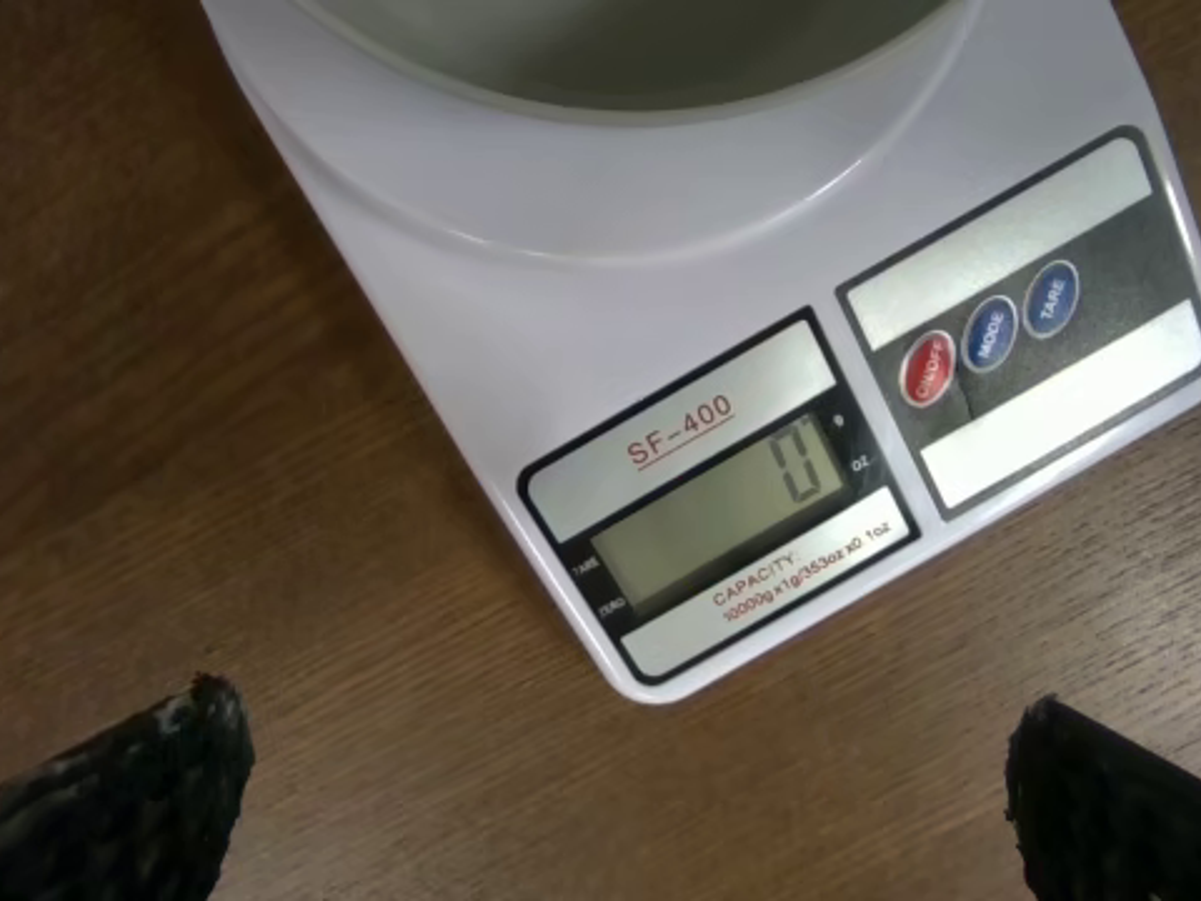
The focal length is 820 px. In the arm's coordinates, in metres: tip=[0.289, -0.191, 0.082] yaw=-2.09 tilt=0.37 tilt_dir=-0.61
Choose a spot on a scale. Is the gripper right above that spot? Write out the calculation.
Scale: pixel (774, 251)
Where the gripper would land: (627, 585)
Error right in the picture ≈ 0.028 m
Error up in the picture ≈ 0.068 m
Picture right, in the arm's axes = (cos(yaw), sin(yaw)) = (cos(-2.09), sin(-2.09)) = (-0.496, -0.868)
Picture up, in the arm's axes = (-sin(yaw), cos(yaw)) = (0.868, -0.496)
Move = error right * picture right + error up * picture up = 0.028 * (-0.496, -0.868) + 0.068 * (0.868, -0.496) = (0.045, -0.058) m
New position = tip + move = (0.289, -0.191) + (0.045, -0.058) = (0.334, -0.249) m
Distance to move = sqrt(0.045^2 + (-0.058)^2) = 0.073 m
Lined up (within 0.02 m)? 0.073 >= 0.02, so no
